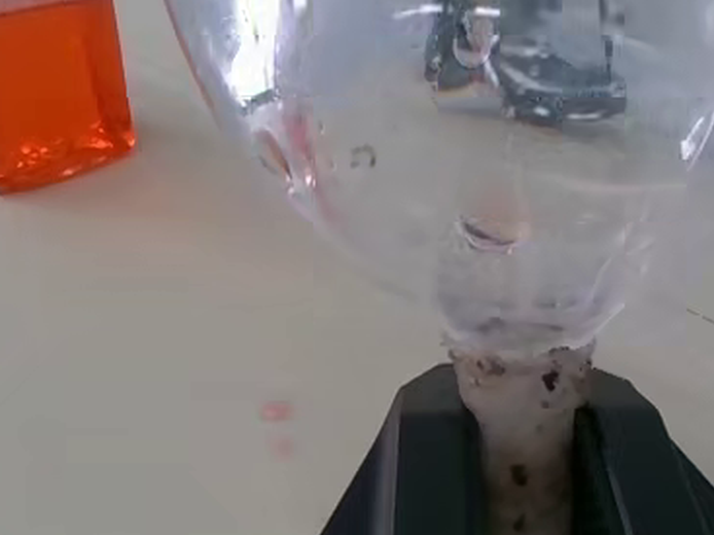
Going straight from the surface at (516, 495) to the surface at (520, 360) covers 1.3 centimeters.
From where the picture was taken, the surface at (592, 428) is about 7.1 centimeters away.
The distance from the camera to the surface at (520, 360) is 7.4 centimeters.
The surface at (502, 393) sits 7.4 centimeters from the camera.
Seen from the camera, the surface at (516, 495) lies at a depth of 7.3 centimeters.
